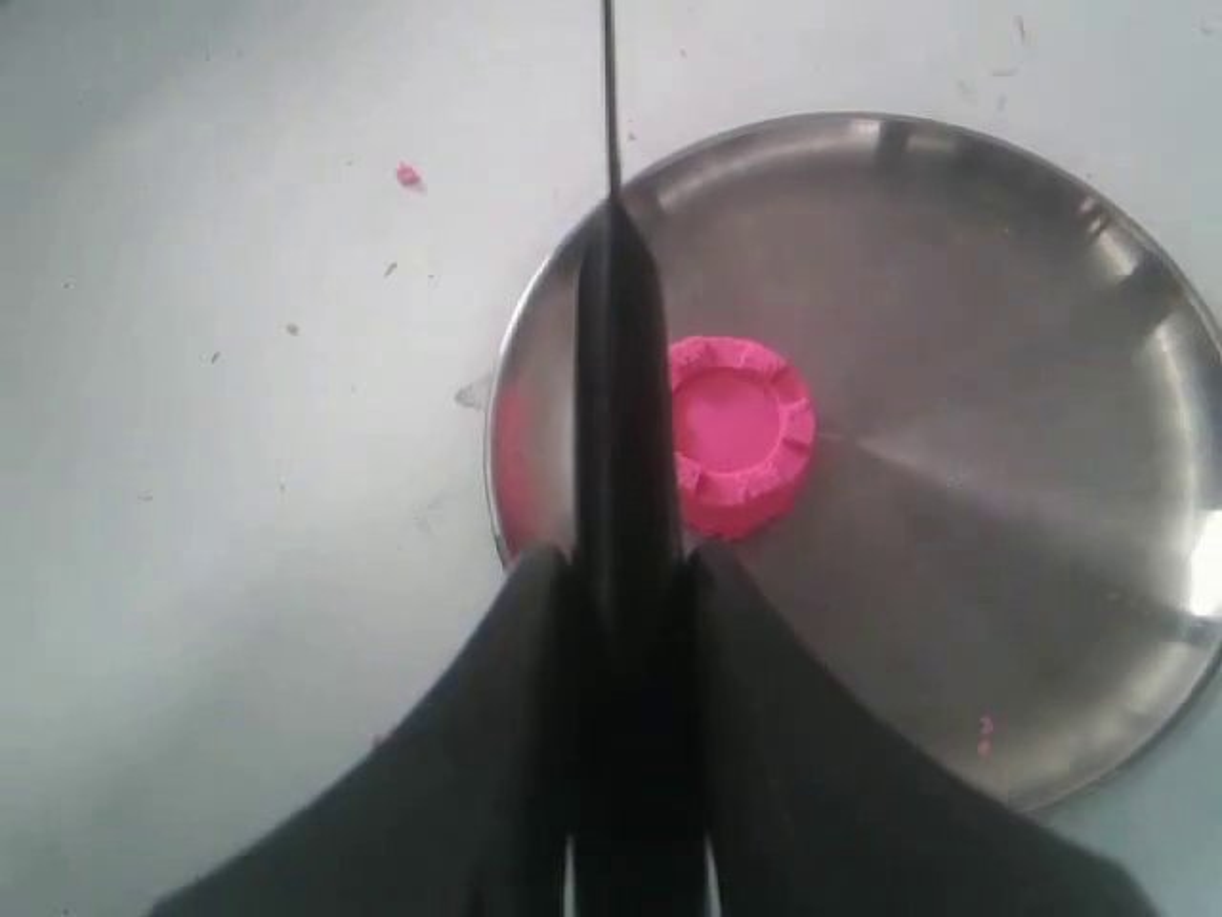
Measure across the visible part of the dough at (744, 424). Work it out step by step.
Actual size ≈ 7.1 cm
Edge pixels: (741, 339), (748, 533)
Size in the image = √((748 − 741)² + (533 − 339)²) = 194 px
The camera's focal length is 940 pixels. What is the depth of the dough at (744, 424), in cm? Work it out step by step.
Depth = focal length × actual size ÷ size in the image = 940 × 7.1 ÷ 194 = 34.4 cm
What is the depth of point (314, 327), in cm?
39.7
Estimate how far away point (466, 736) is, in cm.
8.2
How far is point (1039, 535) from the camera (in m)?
0.336
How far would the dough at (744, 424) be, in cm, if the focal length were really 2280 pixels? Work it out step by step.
Depth = focal length × actual size ÷ size in the image = 2280 × 7.1 ÷ 194 = 83.4 cm
